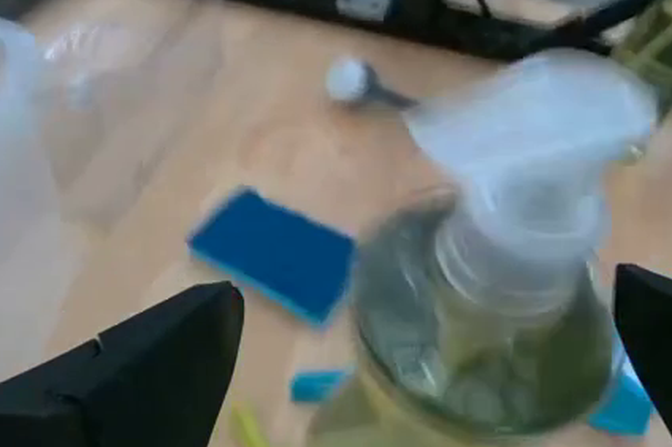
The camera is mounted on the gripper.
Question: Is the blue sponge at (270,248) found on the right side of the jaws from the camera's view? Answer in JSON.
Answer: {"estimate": false}

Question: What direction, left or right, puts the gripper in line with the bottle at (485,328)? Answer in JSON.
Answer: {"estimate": "right"}

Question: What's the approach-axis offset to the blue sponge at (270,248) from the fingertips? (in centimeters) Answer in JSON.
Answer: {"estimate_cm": 20.7}

